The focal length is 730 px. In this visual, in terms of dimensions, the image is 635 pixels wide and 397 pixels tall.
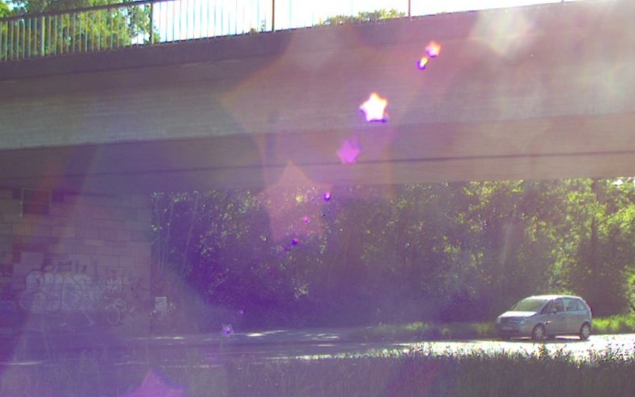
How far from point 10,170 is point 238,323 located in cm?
1102

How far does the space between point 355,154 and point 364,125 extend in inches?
127

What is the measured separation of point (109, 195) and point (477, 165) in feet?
38.5

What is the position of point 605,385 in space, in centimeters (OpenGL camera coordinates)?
(343, -216, -889)

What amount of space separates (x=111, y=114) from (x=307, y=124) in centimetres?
434

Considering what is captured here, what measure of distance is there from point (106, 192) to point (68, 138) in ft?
26.1

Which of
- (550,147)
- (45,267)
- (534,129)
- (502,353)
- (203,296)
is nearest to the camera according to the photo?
(502,353)

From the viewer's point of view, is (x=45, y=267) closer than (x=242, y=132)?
No

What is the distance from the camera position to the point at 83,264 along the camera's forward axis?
23126 mm

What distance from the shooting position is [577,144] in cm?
1675

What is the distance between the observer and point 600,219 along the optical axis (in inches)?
1800

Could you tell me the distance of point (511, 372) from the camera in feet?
28.1

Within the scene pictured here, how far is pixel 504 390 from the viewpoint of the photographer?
8.01 m

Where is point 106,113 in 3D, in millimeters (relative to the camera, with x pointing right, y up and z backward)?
(-4572, 1751, -15837)

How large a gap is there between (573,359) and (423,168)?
9945 millimetres

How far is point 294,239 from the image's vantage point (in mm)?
37150

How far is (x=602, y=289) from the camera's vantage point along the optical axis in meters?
45.1

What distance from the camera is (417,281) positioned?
117 ft

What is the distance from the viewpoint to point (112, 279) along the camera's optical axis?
2360 centimetres

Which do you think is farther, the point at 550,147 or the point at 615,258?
the point at 615,258

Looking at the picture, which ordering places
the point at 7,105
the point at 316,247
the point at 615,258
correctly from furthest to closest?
the point at 615,258 → the point at 316,247 → the point at 7,105

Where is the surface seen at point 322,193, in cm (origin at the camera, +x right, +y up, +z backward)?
(19, 20, -3510)

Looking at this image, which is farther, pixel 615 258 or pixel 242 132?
pixel 615 258
